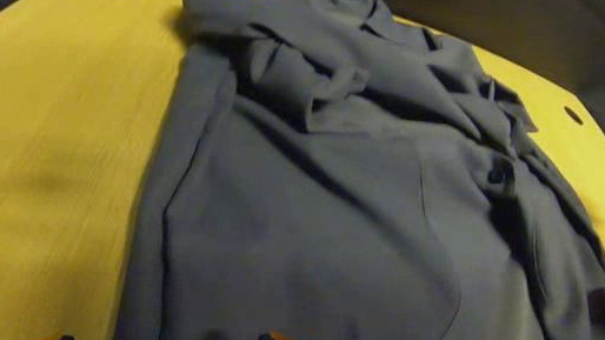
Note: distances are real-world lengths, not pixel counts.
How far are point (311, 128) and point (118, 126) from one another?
144mm

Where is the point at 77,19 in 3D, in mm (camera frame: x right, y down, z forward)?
(-254, -213, 360)

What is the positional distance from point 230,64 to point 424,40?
37.8 cm

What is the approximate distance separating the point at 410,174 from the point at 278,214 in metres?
0.115

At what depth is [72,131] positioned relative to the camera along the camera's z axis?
23.4 cm

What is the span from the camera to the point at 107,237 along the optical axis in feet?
0.617

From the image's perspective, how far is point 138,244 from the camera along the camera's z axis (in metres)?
0.188

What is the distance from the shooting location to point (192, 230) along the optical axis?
203 millimetres

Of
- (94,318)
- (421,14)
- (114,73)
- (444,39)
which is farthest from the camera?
(421,14)

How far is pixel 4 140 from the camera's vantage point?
20.6 cm

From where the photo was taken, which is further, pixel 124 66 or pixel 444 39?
pixel 444 39

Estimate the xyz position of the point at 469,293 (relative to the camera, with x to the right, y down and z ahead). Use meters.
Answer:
(0.123, 0.091, 0.232)

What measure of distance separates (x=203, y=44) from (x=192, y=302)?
0.885 ft

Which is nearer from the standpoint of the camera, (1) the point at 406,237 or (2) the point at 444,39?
(1) the point at 406,237

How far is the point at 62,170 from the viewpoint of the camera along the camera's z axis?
208 mm

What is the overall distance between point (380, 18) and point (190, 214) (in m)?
0.490

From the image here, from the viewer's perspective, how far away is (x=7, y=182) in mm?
185

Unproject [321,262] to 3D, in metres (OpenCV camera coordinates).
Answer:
(0.013, 0.060, 0.214)

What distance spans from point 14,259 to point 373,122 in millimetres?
280

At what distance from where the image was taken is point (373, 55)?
318 mm

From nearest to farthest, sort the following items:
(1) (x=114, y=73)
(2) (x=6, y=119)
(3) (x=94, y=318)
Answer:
(3) (x=94, y=318), (2) (x=6, y=119), (1) (x=114, y=73)

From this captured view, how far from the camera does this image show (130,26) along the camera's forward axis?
0.368m
